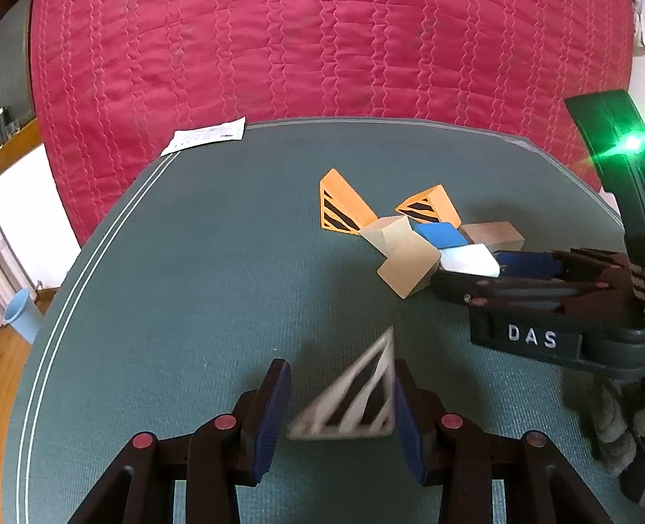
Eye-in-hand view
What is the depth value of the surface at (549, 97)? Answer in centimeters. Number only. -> 49.4
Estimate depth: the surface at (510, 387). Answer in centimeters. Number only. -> 12.9
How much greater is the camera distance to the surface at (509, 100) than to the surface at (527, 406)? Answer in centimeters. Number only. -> 40.2
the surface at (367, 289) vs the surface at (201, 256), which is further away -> surface at (201, 256)
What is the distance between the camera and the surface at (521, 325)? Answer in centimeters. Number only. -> 9.0
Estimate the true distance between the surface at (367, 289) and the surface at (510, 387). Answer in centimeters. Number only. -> 11.1
